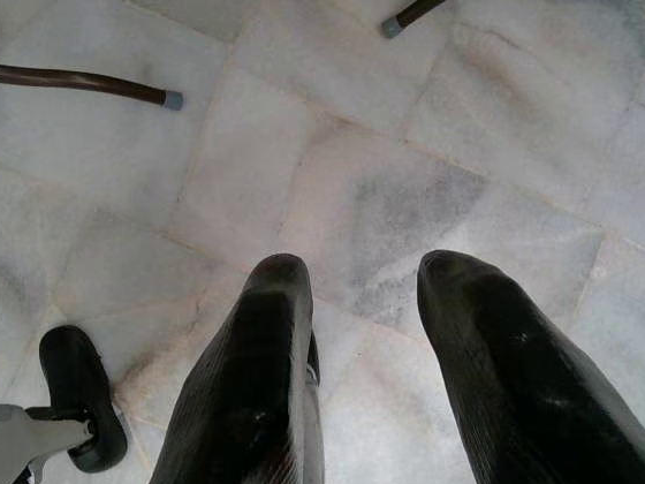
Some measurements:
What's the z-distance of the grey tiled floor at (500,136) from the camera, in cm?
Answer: 66.7 centimetres
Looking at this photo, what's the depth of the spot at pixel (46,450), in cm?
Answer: 45.8 centimetres
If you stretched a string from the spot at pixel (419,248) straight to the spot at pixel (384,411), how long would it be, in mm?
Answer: 230 millimetres
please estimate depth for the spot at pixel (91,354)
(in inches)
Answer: 24.3 inches
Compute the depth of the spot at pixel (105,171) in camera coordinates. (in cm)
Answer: 64.9 centimetres
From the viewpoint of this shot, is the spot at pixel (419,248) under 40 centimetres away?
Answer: nope
